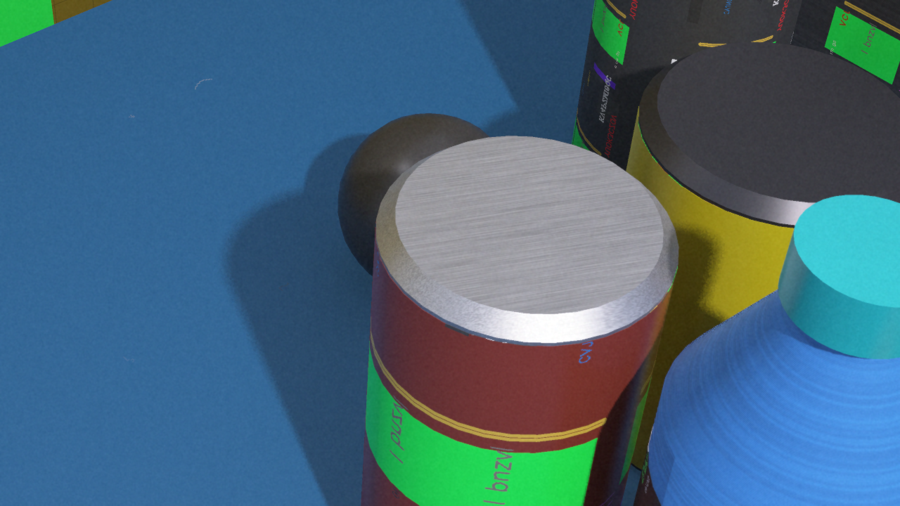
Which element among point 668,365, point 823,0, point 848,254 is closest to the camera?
point 848,254

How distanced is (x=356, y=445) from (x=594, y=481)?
0.108 m

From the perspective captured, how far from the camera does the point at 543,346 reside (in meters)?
0.305

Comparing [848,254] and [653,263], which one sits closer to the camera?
[848,254]

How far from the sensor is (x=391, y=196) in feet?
1.084

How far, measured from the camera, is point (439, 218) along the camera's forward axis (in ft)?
1.061

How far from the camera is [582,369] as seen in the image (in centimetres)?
31.2

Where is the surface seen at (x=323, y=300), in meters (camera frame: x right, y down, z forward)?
(-0.040, 0.015, 0.476)

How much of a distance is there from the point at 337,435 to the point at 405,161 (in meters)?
0.083

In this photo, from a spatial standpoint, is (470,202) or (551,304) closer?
(551,304)

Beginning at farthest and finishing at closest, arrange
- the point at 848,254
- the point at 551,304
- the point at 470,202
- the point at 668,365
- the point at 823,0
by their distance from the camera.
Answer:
the point at 823,0, the point at 668,365, the point at 470,202, the point at 551,304, the point at 848,254

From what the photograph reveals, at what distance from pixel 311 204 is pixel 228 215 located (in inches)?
1.11

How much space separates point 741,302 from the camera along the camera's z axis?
374mm

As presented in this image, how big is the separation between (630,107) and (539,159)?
135 mm

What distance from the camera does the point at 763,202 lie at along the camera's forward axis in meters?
0.356

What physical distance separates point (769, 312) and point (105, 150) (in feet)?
0.985

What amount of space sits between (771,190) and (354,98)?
9.07 inches

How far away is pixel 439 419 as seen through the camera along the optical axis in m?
0.327

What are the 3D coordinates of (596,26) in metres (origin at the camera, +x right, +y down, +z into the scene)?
(0.046, -0.071, 0.471)

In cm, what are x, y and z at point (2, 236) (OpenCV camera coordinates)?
(-14.4, -0.5, 48.7)

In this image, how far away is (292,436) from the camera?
0.434 m

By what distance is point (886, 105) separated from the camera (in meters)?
0.387

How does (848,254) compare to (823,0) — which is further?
(823,0)
